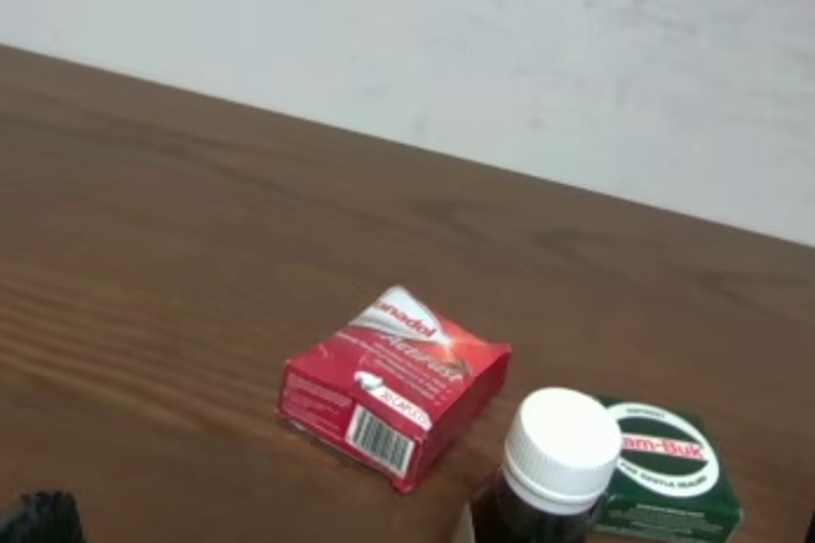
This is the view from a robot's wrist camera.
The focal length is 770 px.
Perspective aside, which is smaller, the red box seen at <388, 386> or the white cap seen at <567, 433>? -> white cap
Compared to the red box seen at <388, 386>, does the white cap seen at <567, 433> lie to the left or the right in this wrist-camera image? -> right
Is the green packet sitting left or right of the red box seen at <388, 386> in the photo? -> right
